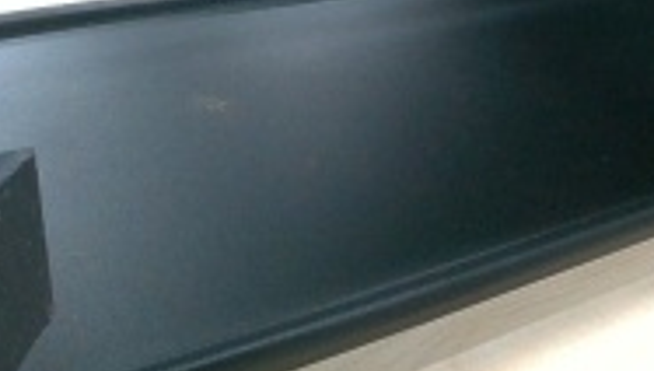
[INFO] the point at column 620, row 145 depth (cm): 21.5
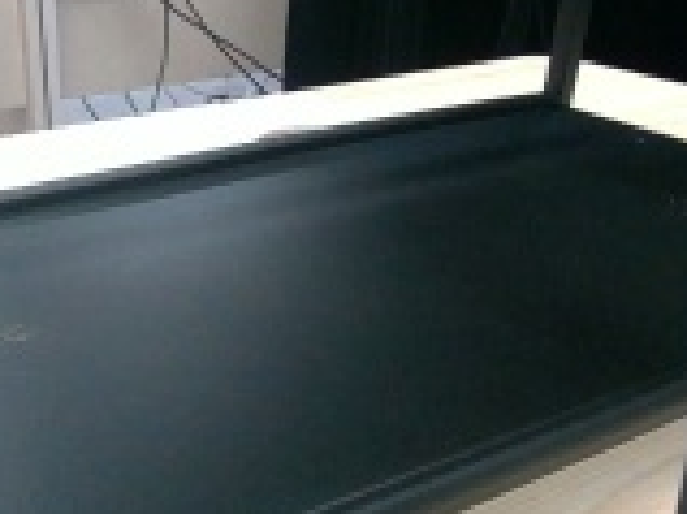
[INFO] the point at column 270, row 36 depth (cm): 173.6
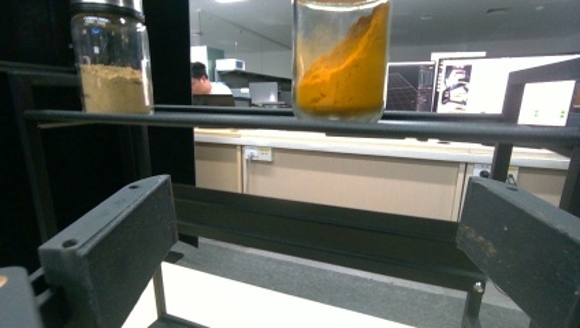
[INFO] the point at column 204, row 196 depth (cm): 30.7
